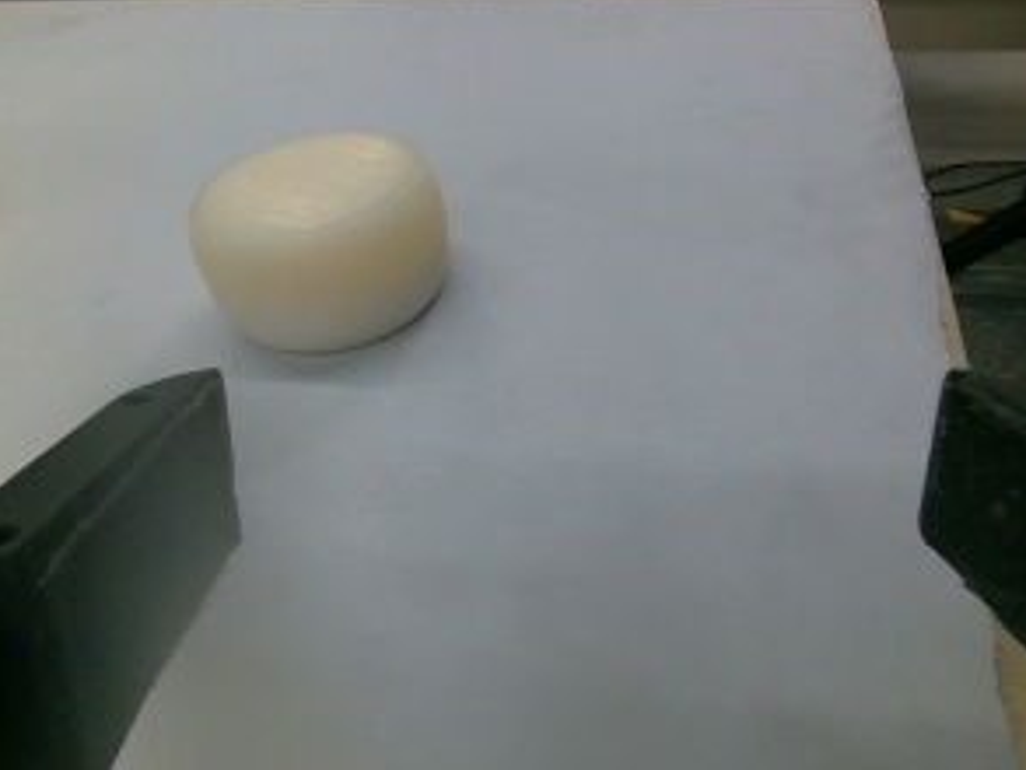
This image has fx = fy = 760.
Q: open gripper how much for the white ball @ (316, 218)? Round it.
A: 6 cm.
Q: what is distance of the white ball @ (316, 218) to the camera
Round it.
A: 18 cm.
